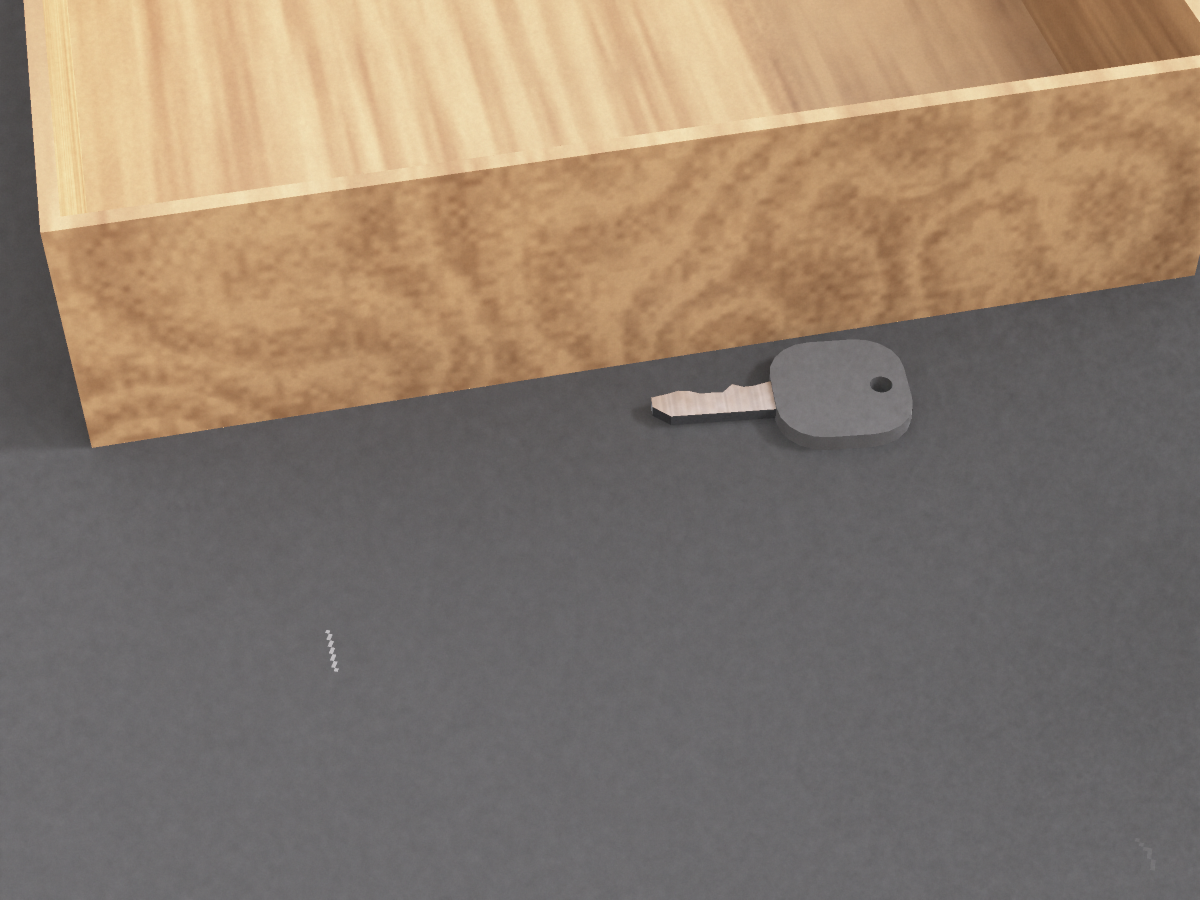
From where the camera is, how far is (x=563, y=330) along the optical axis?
0.402 m

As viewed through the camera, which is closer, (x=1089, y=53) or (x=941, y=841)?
(x=941, y=841)

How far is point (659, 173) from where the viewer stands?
381 millimetres

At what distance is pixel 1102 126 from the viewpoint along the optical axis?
39.5cm

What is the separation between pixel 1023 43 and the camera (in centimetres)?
47.3

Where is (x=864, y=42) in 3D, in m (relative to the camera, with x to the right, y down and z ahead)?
(0.055, -0.085, 0.474)

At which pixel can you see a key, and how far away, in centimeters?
[812,397], 40.0 centimeters

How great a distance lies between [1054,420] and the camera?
1.314 feet

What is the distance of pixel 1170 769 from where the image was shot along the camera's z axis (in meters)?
0.348

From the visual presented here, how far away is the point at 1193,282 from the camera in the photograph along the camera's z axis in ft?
1.396

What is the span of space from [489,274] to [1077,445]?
0.349ft

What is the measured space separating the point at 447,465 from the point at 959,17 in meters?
0.163

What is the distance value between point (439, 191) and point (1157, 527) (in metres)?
0.133

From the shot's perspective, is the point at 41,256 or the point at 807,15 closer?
the point at 41,256

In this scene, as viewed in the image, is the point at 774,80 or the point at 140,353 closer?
the point at 140,353

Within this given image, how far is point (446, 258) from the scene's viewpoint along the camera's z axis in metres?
0.384

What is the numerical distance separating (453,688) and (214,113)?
154 mm

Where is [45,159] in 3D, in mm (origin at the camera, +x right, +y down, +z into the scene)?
(-91, -48, 375)
